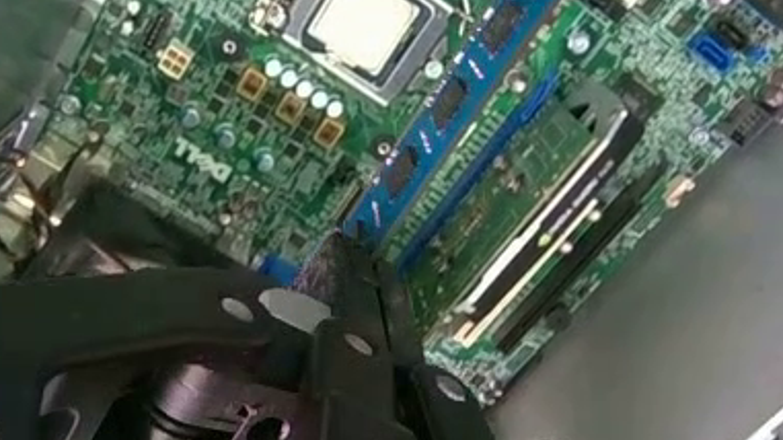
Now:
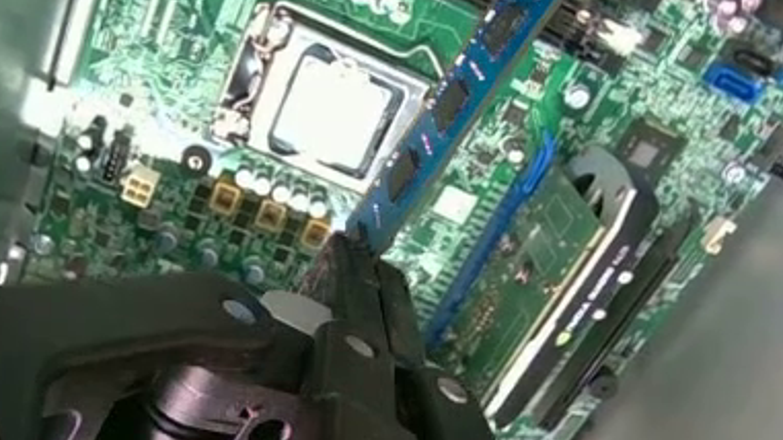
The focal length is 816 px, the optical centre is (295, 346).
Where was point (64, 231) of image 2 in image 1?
[93, 95]
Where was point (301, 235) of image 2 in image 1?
[314, 133]
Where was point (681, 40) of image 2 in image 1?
[674, 7]
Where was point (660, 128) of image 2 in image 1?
[644, 85]
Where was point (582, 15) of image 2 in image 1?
out of view
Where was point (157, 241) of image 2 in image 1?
[179, 118]
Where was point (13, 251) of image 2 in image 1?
[36, 111]
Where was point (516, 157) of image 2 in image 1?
[519, 87]
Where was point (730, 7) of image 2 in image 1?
out of view
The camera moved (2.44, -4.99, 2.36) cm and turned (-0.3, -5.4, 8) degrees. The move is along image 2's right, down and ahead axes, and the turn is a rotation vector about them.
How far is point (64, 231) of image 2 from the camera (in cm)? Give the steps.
In image 1: (93, 95)
Lens distortion: small
With the camera's turn undone = (93, 95) rotated by (0.3, 5.4, -8) degrees = (140, 120)
Parallax in y = 120 - 231 = -111 px
Pixels from centre = 120 - 346 = -226 px
Depth = (focal length * move down - pixels from centre * move ahead) / parallax = (816 * (-4.99) - (-226) * 2.36) / (-111) = (-4071.84 - (-533.36)) / (-111) = -3538.48 / (-111) = 31.9 cm
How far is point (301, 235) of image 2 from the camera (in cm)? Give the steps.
In image 1: (314, 133)
Lens distortion: small
With the camera's turn undone = (314, 133) rotated by (0.3, 5.4, -8) degrees = (361, 121)
Parallax in y = 121 - 235 = -114 px
Pixels from centre = 121 - 346 = -225 px
Depth = (focal length * move down - pixels from centre * move ahead) / parallax = (816 * (-4.99) - (-225) * 2.36) / (-114) = (-4071.84 - (-531)) / (-114) = -3540.84 / (-114) = 31.1 cm
